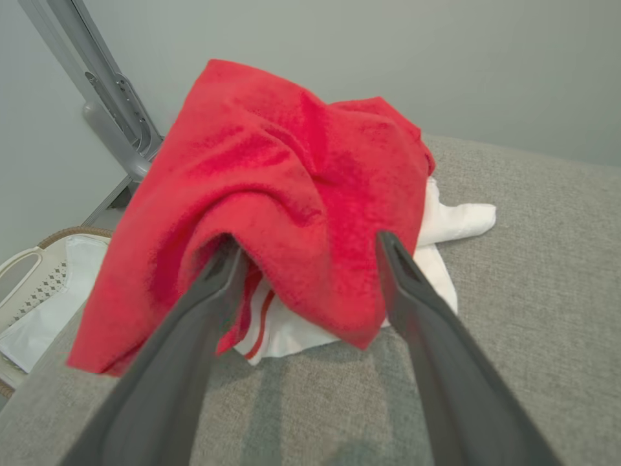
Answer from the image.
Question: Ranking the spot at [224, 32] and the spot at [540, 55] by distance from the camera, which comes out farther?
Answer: Of the spot at [224, 32] and the spot at [540, 55], the one farther from the camera is the spot at [224, 32].

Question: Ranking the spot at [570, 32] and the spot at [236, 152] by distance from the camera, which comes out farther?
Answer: Of the spot at [570, 32] and the spot at [236, 152], the one farther from the camera is the spot at [570, 32].

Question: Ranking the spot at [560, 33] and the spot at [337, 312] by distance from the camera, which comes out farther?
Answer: Of the spot at [560, 33] and the spot at [337, 312], the one farther from the camera is the spot at [560, 33].

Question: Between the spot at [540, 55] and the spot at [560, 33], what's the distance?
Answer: The spot at [540, 55] and the spot at [560, 33] are 1.1 inches apart.

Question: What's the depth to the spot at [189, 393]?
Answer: The spot at [189, 393] is at a depth of 2.6 inches.

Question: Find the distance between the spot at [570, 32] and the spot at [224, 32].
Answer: The spot at [570, 32] and the spot at [224, 32] are 18.4 inches apart.

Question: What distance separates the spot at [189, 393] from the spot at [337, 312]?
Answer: The distance separating the spot at [189, 393] and the spot at [337, 312] is roughly 2.2 inches.

